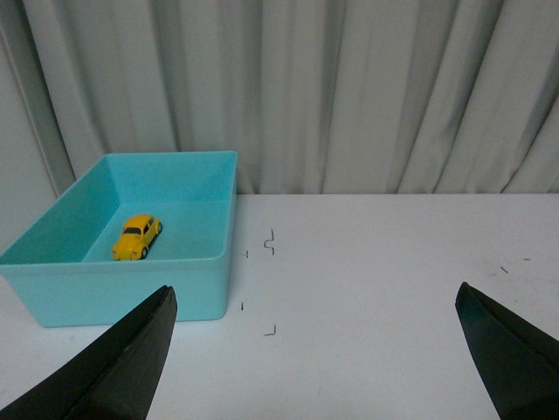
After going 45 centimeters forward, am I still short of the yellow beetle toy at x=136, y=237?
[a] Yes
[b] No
b

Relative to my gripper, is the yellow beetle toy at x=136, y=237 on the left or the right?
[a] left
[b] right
a

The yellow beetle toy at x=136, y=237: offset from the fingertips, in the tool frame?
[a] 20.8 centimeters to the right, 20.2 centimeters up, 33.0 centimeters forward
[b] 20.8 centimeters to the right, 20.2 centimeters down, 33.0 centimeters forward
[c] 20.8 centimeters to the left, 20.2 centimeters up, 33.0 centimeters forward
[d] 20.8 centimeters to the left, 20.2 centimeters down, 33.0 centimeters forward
d

